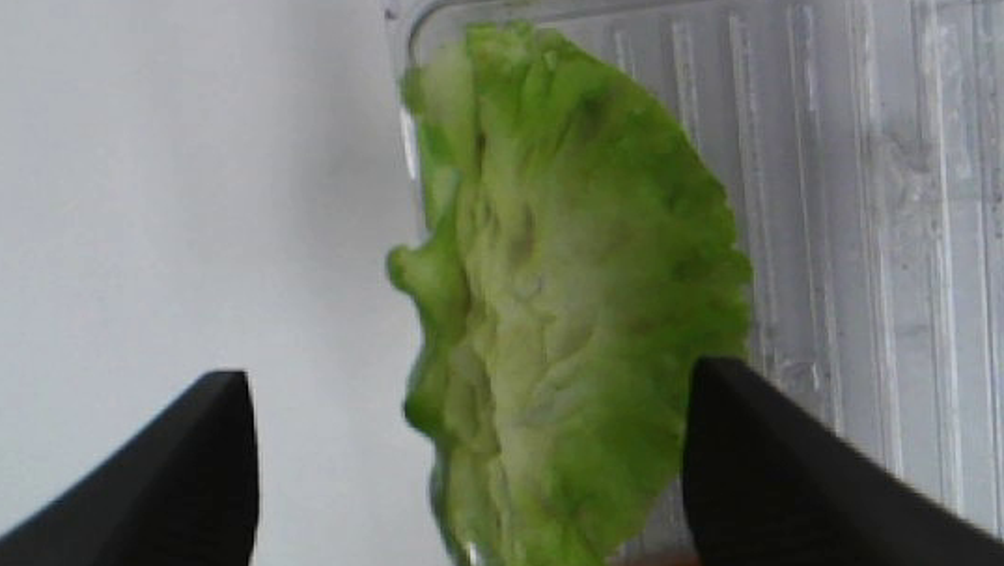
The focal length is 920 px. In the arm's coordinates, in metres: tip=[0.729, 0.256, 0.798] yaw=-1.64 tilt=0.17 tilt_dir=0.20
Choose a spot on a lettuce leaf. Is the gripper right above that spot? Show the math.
Lettuce leaf: pixel (575, 273)
Going straight down, the gripper lands at: (462, 429)
Offset right in the image ≈ 0.020 m
Offset up in the image ≈ 0.004 m
Image right, in the arm's axes = (cos(yaw), sin(yaw)) = (cos(-1.64), sin(-1.64)) = (-0.069, -0.998)
Image up, in the arm's axes = (-sin(yaw), cos(yaw)) = (0.998, -0.069)
Move = offset right * image right + offset up * image up = 0.020 * (-0.069, -0.998) + 0.004 * (0.998, -0.069) = (0.003, -0.020) m
Goal = tip + move = (0.729, 0.256) + (0.003, -0.020) = (0.732, 0.236) m
Length of the move = sqrt(0.003^2 + (-0.020)^2) = 0.02022 m
Lined up (within 0.02 m)? 0.02022 >= 0.02, so no
